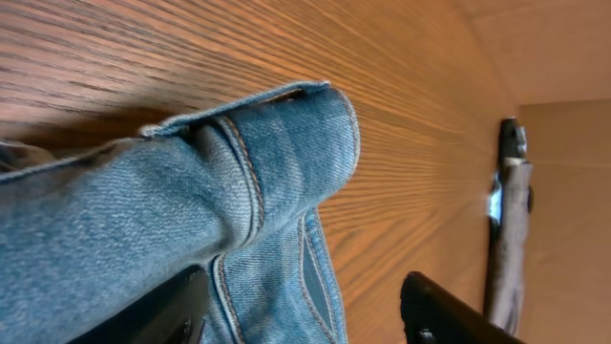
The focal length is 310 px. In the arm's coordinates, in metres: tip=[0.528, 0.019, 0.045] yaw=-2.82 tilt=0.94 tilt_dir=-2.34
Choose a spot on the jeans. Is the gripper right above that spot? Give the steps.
Jeans: pixel (198, 194)
Going straight down, the gripper lands at: (220, 252)
Error right in the picture: about -0.030 m
Error up in the picture: about 0.030 m
Picture right, in the arm's axes = (cos(yaw), sin(yaw)) = (cos(-2.82), sin(-2.82)) = (-0.949, -0.316)
Picture up, in the arm's axes = (-sin(yaw), cos(yaw)) = (0.316, -0.949)
Move = error right * picture right + error up * picture up = -0.030 * (-0.949, -0.316) + 0.030 * (0.316, -0.949) = (0.038, -0.019) m
New position = tip + move = (0.528, 0.019) + (0.038, -0.019) = (0.566, 0.000) m
Distance to move = sqrt(0.038^2 + (-0.019)^2) = 0.042 m
Lined up (within 0.02 m)? 0.042 >= 0.02, so no
